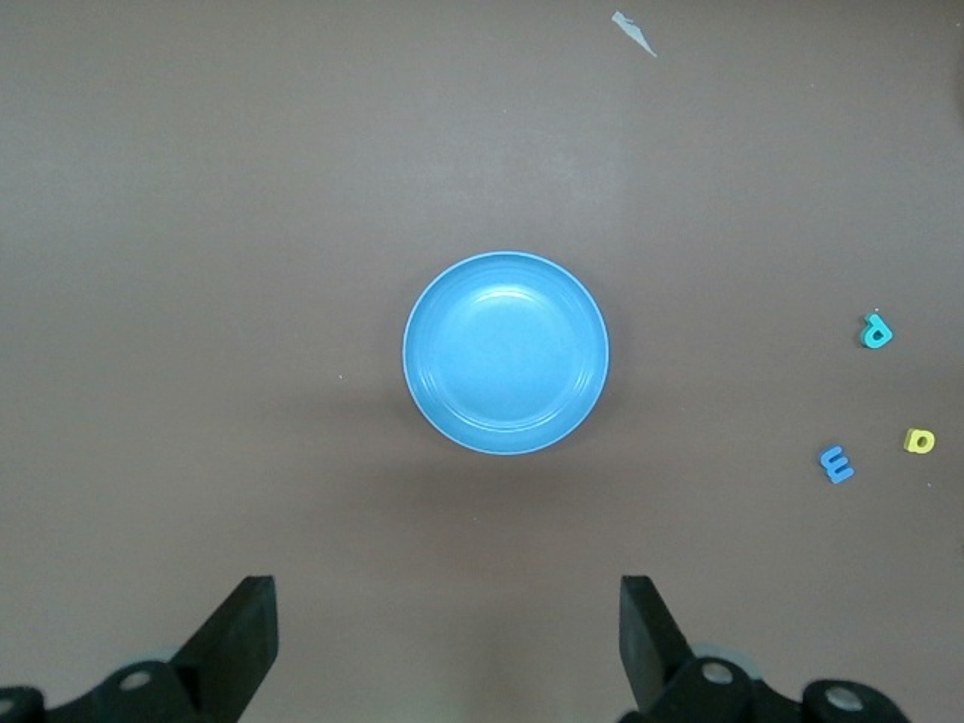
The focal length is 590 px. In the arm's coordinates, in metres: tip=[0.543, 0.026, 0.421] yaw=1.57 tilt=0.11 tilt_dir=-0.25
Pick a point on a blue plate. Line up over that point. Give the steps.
Blue plate: pixel (506, 353)
Where the gripper would land: (487, 348)
Gap right in the image ≈ 0.019 m
Gap up in the image ≈ -0.004 m
Image right, in the arm's axes = (cos(yaw), sin(yaw)) = (cos(1.57), sin(1.57)) = (0.001, 1.000)
Image up, in the arm's axes = (-sin(yaw), cos(yaw)) = (-1.000, 0.001)
Move = gap right * image right + gap up * image up = 0.019 * (0.001, 1.000) + (-0.004) * (-1.000, 0.001) = (0.004, 0.019) m
Target = tip + move = (0.543, 0.026) + (0.004, 0.019) = (0.547, 0.045) m
Length of the move = sqrt(0.004^2 + 0.019^2) = 0.019 m
Lined up already (within 0.02 m)? 0.019 < 0.02, so yes
